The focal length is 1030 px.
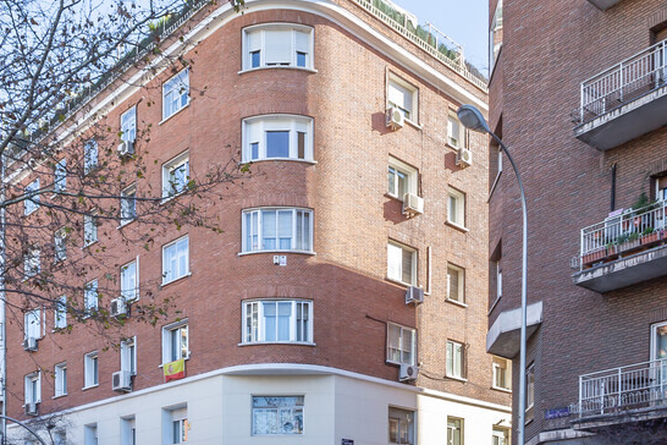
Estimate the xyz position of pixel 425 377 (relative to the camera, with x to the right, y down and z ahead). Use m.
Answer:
(3.40, 5.72, 38.37)

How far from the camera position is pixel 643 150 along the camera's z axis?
21.3 meters

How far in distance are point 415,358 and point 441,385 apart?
6.78 ft

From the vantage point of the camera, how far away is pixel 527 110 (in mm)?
24378

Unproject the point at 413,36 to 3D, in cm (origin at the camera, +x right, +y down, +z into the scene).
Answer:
(303, -709, 3958)

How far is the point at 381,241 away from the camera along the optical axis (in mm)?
36840

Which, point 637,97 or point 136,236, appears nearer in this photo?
point 637,97

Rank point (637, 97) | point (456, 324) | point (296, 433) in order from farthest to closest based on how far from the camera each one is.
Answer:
point (456, 324) > point (296, 433) > point (637, 97)

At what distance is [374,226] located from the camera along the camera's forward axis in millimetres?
36545

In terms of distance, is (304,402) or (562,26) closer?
(562,26)

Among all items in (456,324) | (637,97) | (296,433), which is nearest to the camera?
(637,97)

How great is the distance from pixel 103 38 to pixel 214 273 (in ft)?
73.3

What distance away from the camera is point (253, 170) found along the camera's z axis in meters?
33.6

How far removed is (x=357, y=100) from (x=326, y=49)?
225 centimetres

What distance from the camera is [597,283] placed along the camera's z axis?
20969 mm

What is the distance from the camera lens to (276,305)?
110ft

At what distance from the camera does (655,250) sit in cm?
1916

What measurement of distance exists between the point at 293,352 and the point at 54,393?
51.6 ft

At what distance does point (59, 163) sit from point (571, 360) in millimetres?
13009

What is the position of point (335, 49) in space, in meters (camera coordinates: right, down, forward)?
(0.05, -5.92, 35.43)

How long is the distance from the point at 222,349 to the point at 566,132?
590 inches

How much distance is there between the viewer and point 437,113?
4093 cm

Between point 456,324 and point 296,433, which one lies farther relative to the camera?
point 456,324
